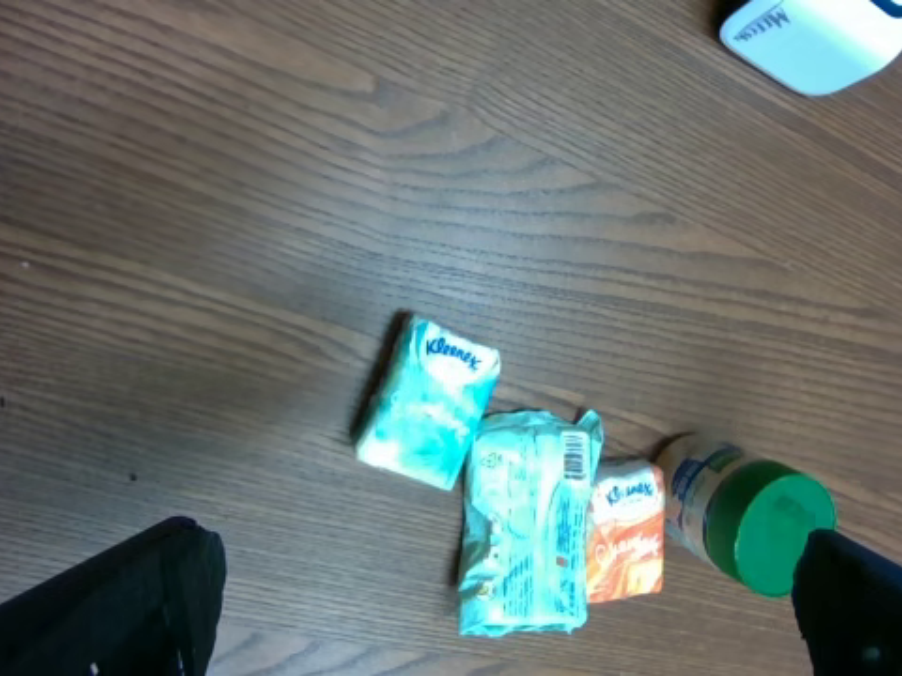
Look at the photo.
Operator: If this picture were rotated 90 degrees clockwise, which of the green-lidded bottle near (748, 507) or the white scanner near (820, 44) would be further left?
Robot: the green-lidded bottle
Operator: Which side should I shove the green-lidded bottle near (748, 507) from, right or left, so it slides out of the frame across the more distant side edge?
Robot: right
